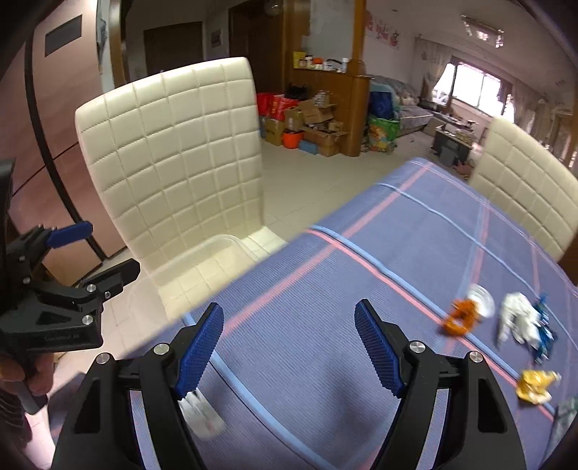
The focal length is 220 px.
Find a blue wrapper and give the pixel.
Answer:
[543,331]

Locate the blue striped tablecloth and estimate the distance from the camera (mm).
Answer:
[325,362], 151 mm

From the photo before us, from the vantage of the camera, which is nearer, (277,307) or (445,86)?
(277,307)

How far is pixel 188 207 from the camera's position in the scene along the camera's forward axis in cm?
47.2

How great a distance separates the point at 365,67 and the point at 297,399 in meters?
2.410

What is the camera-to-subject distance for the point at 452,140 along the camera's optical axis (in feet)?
6.924

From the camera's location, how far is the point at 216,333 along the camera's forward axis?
0.107 m

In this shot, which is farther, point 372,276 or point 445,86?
point 445,86

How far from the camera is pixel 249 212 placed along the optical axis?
60.9 cm

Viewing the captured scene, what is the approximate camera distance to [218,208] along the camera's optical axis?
53.5 centimetres

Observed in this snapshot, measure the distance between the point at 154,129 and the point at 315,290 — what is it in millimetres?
406

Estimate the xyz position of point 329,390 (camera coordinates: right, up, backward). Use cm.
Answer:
(3.0, -10.6, -13.6)

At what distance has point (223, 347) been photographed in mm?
157

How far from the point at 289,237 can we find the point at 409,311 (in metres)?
1.140

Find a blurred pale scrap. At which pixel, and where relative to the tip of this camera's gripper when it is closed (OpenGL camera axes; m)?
(203, 415), offset (-0.063, -0.087, 0.012)

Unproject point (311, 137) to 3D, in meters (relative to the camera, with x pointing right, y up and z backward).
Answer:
(0.227, 1.082, -2.041)

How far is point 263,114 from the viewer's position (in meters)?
2.176

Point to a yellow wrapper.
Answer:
(537, 386)

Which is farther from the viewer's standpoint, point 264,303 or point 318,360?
point 264,303

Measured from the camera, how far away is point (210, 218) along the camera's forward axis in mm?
535

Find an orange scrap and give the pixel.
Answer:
(460, 319)

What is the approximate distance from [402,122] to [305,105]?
63.34 inches
